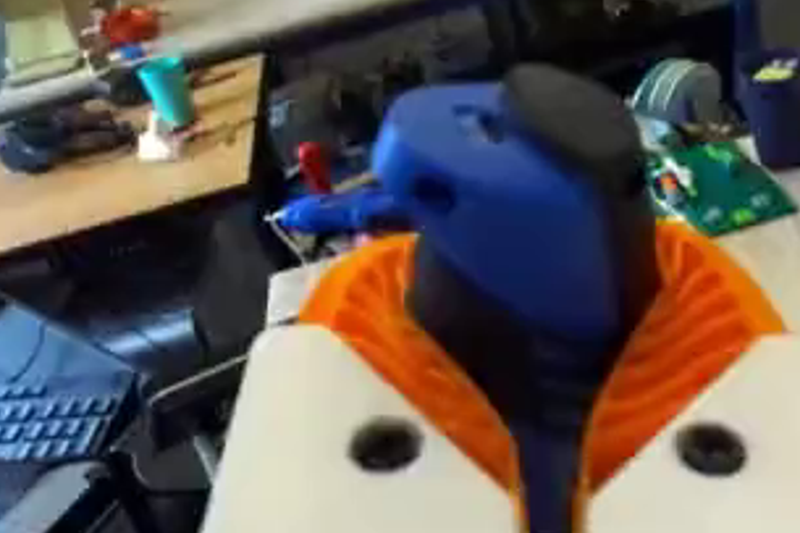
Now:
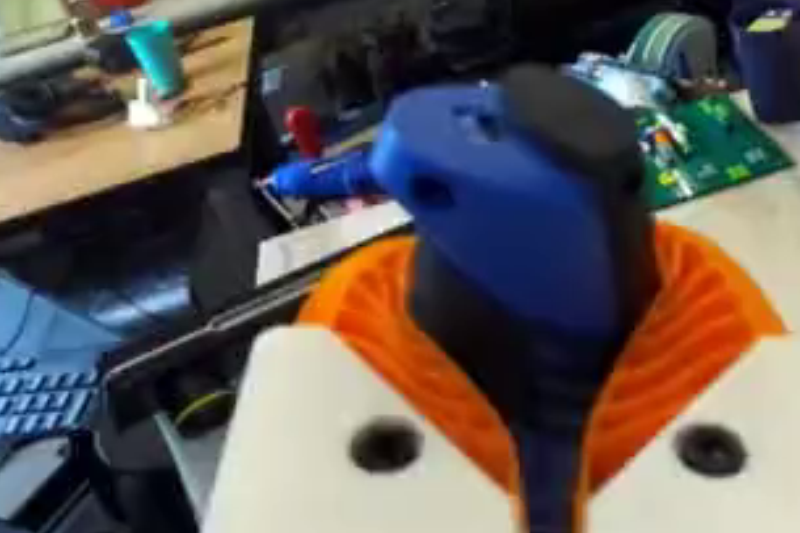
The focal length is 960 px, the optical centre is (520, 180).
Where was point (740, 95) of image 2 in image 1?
[745, 141]
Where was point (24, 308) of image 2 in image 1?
[37, 336]
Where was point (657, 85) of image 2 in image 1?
[662, 130]
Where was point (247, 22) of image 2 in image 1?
[257, 58]
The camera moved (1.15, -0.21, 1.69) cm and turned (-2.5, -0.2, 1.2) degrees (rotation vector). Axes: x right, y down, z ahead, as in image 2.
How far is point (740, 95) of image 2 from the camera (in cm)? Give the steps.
Same point in image 1: (745, 141)
Lens distortion: small
With the camera's turn undone = (745, 141) rotated by (2.5, 0.2, -1.2) degrees = (748, 94)
Parallax in x = 748 − 740 = 8 px, too small to triangulate
Depth ≈ 109.0 cm
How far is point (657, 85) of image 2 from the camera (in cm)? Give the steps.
Same point in image 1: (662, 130)
Lens distortion: small
With the camera's turn undone = (662, 130) rotated by (2.5, 0.2, -1.2) degrees = (664, 85)
Parallax in x = 664 − 657 = 7 px, too small to triangulate
Depth ≈ 115.8 cm
